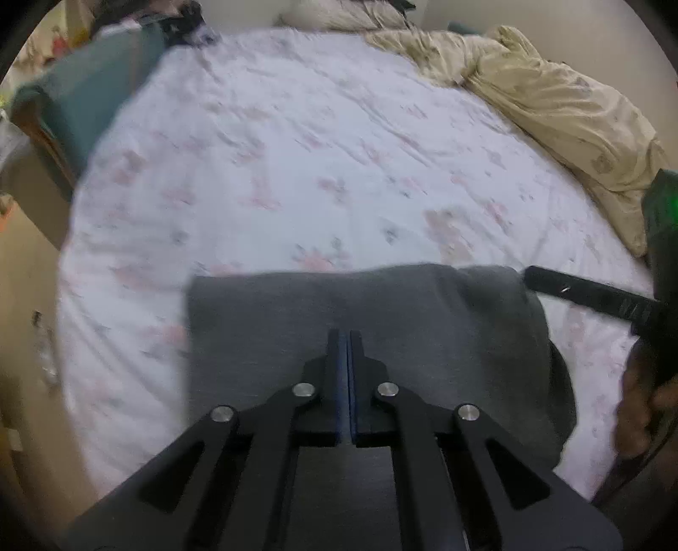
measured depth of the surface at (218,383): 13 cm
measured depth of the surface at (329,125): 36 cm
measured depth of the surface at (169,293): 20 cm
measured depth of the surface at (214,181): 27 cm
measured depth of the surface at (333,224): 27 cm
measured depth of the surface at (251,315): 15 cm
